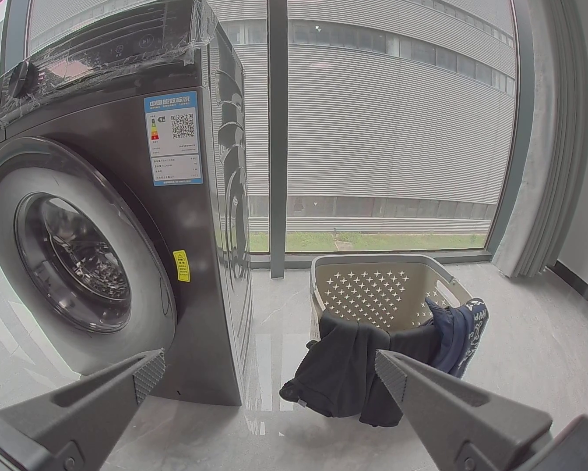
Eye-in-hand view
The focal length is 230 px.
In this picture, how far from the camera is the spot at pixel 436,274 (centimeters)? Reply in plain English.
Its depth is about 59.9 centimeters.
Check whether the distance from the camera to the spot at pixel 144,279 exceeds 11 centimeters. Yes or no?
Yes
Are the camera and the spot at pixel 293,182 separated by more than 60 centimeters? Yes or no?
Yes
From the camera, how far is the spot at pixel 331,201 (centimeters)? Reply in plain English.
113.9 centimeters, roughly.
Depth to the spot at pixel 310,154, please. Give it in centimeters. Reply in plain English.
About 102.8 centimeters.
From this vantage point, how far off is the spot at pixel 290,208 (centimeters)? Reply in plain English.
113.2 centimeters, roughly.
